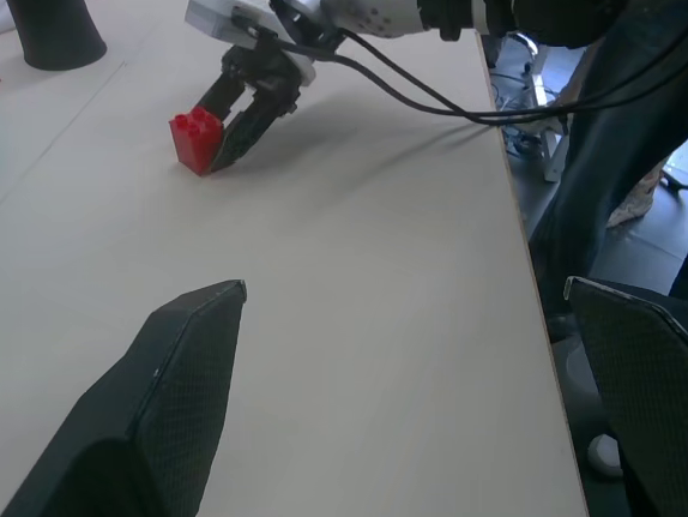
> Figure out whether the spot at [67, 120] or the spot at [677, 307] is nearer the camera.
The spot at [677, 307]
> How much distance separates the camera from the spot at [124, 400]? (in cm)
About 6.1 cm
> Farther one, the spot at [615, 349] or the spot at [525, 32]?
The spot at [525, 32]
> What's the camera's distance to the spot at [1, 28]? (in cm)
About 51.9 cm
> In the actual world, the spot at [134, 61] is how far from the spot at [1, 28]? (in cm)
About 16.3 cm
